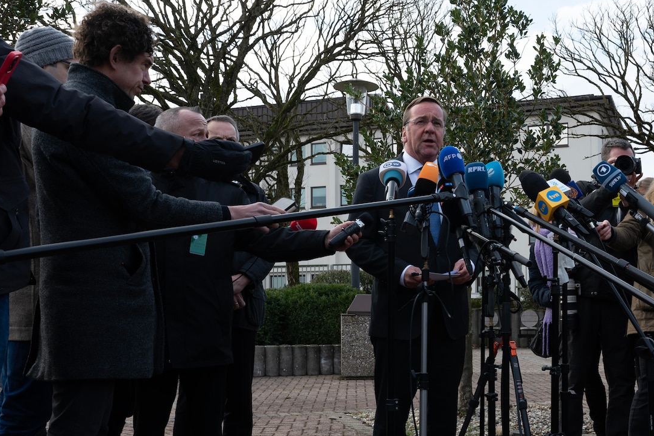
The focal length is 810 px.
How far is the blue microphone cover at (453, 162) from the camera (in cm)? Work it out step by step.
Opposite edges: (443, 147), (451, 177)
Physical span across the line of sight ≈ 12.3 cm
Span in pixels = √((451 − 443)² + (177 − 147)²) = 31 px
Depth = focal length × physical span / span in pixels = 810 × 12.3 / 31 = 321.4 cm
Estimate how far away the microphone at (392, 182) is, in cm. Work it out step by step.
Opposite edges: (392, 159), (392, 200)
Physical span across the line of sight ≈ 17.5 cm
Span in pixels = 200 − 159 = 41 px
Depth = focal length × physical span / span in pixels = 810 × 17.5 / 41 = 345.7 cm
